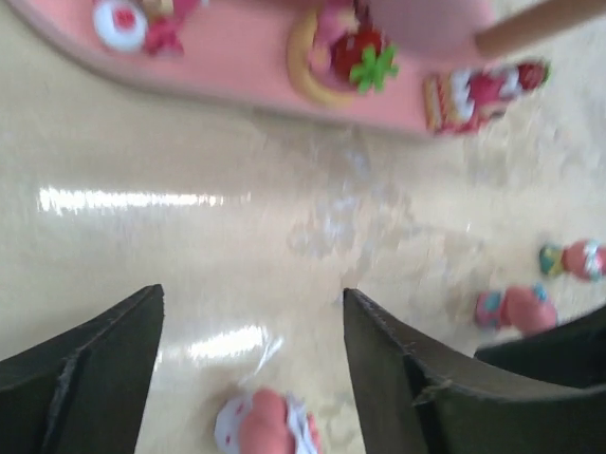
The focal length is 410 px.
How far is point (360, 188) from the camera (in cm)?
30.8
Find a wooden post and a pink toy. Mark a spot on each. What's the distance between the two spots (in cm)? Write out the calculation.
Wooden post: pixel (581, 2), depth ≈ 28.9 cm
Pink toy: pixel (265, 430), depth ≈ 20.0 cm
Gap across the image ≈ 34.0 cm
Depth gap = 28.9 − 20.0 = 8.9 cm
Straight-line distance = √(gap across the image² + depth gap²) = √(34.0² + 8.9²) = 35.1 cm
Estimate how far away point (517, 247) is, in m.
0.420
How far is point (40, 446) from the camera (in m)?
0.069
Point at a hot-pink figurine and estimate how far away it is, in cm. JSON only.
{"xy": [583, 260], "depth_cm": 40.6}
